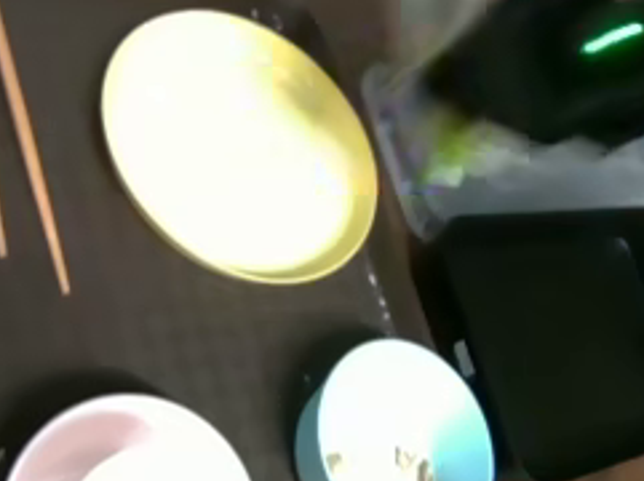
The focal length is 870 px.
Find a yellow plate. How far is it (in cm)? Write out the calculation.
Location: (228, 118)
Edge pixels: (127, 38), (348, 259)
Size in the image = sqrt((348 - 127)^2 + (259 - 38)^2) = 313 px
Actual size: about 18.5 cm
Distance from the camera = focal length * actual size / size in the image = 870 * 18.5 / 313 = 51.4 cm
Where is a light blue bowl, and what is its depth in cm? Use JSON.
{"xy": [396, 396], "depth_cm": 51.9}
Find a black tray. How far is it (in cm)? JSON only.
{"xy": [175, 332], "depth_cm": 47.4}
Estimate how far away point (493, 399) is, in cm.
54.0
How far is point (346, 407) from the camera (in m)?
0.501
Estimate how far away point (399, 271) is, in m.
0.581
